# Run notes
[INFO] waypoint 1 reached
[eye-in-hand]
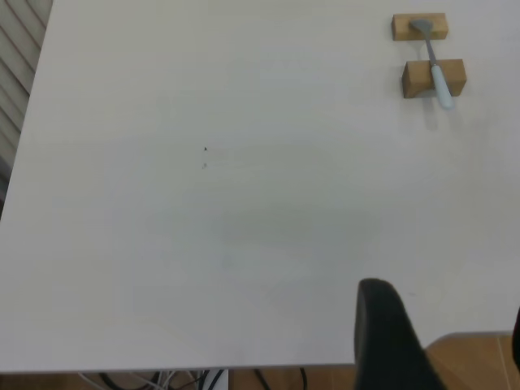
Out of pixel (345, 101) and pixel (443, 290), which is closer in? Pixel (443, 290).
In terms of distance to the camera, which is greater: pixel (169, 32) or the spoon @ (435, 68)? Pixel (169, 32).
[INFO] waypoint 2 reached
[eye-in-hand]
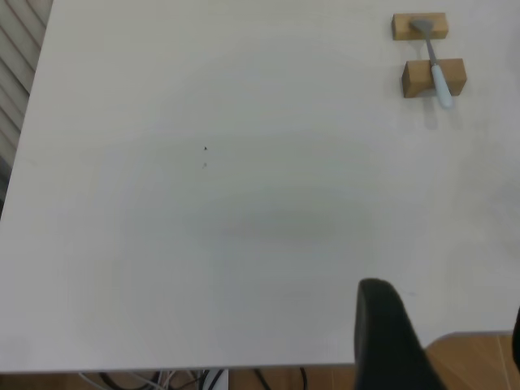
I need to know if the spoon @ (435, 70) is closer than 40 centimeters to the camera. No.
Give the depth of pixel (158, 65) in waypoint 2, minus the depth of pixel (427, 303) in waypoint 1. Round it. 14 centimeters.
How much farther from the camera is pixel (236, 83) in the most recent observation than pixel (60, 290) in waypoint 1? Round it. 9 centimeters.
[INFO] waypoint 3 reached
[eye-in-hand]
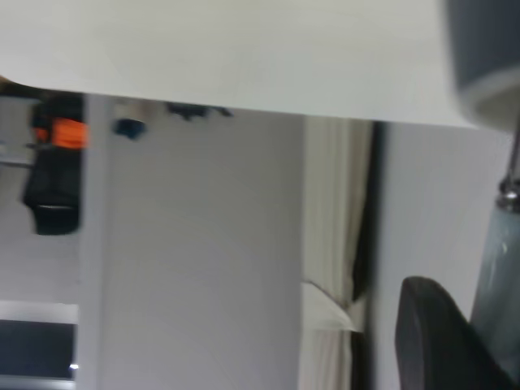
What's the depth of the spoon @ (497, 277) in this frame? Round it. Roughly 11 centimeters.
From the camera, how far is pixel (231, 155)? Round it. Roughly 143 centimeters.
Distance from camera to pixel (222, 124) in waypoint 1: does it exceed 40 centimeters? Yes.
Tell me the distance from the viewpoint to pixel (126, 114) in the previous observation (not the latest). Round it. Roughly 57 centimeters.
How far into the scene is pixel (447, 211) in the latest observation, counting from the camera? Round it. Roughly 77 centimeters.
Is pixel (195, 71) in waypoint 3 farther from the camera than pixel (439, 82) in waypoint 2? No.
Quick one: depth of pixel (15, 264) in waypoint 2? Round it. Roughly 50 centimeters.
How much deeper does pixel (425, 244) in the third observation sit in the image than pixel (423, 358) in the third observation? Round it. Roughly 75 centimeters.
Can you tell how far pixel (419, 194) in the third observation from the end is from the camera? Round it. Roughly 51 centimeters.
